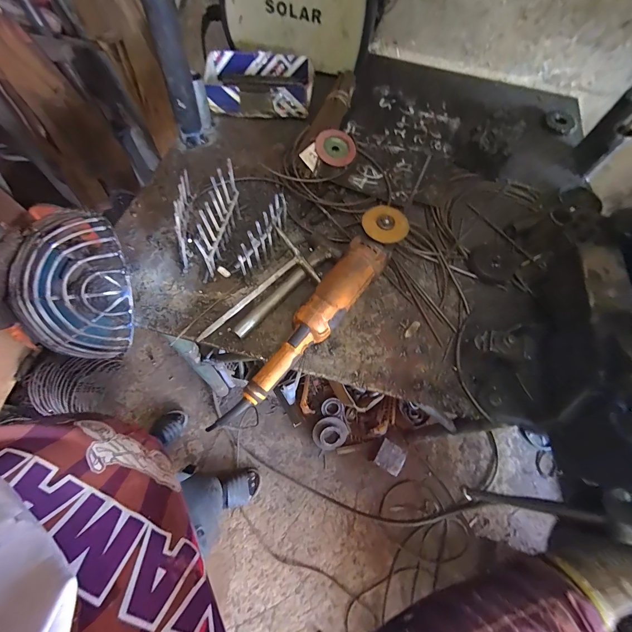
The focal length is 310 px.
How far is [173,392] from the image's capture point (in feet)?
4.36

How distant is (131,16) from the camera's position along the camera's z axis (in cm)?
84.4

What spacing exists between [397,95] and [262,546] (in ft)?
4.84

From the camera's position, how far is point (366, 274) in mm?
504

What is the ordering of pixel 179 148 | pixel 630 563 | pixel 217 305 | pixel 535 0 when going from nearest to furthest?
pixel 630 563, pixel 217 305, pixel 179 148, pixel 535 0

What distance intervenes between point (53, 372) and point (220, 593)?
3.250 feet

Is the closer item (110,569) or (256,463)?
(110,569)

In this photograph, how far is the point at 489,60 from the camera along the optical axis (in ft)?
2.87

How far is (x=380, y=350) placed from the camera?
512mm

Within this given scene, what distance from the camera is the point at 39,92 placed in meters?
0.79

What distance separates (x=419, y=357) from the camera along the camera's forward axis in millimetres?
510

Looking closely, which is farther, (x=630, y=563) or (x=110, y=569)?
(x=630, y=563)

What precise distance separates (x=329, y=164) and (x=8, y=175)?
1384 millimetres

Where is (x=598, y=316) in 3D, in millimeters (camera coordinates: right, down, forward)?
(345, 0, 382)

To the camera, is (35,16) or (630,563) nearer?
(630,563)

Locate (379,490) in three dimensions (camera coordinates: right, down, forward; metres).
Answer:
(0.246, 0.673, 1.204)

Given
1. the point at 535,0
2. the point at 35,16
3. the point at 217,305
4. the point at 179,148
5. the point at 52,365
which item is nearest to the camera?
the point at 217,305

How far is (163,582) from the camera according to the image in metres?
0.24

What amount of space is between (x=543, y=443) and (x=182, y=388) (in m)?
1.55

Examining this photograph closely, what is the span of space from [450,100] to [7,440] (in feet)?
3.57

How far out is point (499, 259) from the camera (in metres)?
0.58

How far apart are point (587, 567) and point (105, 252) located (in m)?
0.67

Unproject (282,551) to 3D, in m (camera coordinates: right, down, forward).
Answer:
(-0.119, 0.844, 1.121)
